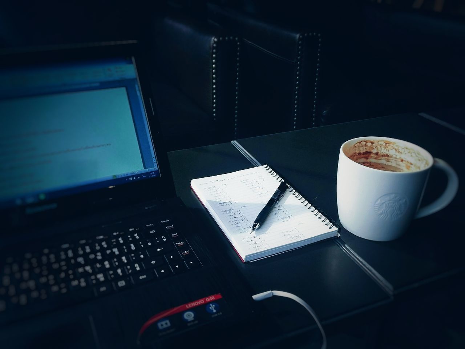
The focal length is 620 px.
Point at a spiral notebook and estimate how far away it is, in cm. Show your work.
Position in the image: (247, 204)
Edge pixels: (190, 184), (333, 236)
Size in the image = √((333 - 190)² + (236 - 184)²) = 152 px
Real size ≈ 19.3 cm
Depth = focal length · real size / size in the image = 620 · 19.3 / 152 = 78.7 cm
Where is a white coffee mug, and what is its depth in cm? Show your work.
Position in the image: (385, 188)
Edge pixels: (337, 196), (455, 171)
Size in the image = √((455 - 337)² + (196 - 171)²) = 121 px
Real size ≈ 14.3 cm
Depth = focal length · real size / size in the image = 620 · 14.3 / 121 = 73.3 cm
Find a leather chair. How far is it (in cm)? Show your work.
Position in the image: (195, 81)
Edge pixels: (187, 16), (202, 145)
Size in the image = √((202 - 187)² + (145 - 16)²) = 130 px
Real size ≈ 31.4 cm
Depth = focal length · real size / size in the image = 620 · 31.4 / 130 = 149.8 cm
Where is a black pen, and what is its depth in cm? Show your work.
Position in the image: (269, 206)
Edge pixels: (250, 233), (285, 183)
Size in the image = √((285 - 250)² + (233 - 183)²) = 61 px
Real size ≈ 7.8 cm
Depth = focal length · real size / size in the image = 620 · 7.8 / 61 = 79.3 cm
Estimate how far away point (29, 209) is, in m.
0.726
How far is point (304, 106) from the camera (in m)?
1.547
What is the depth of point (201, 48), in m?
1.476
